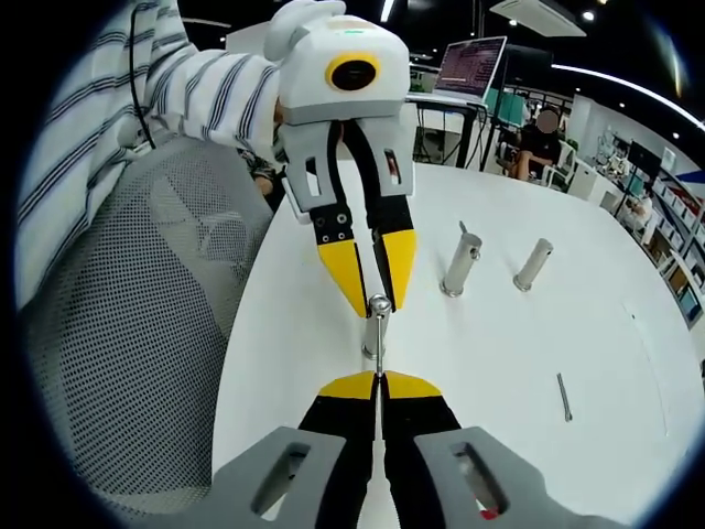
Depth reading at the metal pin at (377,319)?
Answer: Approximately 13.7 cm
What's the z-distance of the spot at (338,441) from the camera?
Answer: Approximately 5.2 cm
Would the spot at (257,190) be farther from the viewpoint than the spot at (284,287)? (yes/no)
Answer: Yes
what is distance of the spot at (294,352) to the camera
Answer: Approximately 17.4 cm
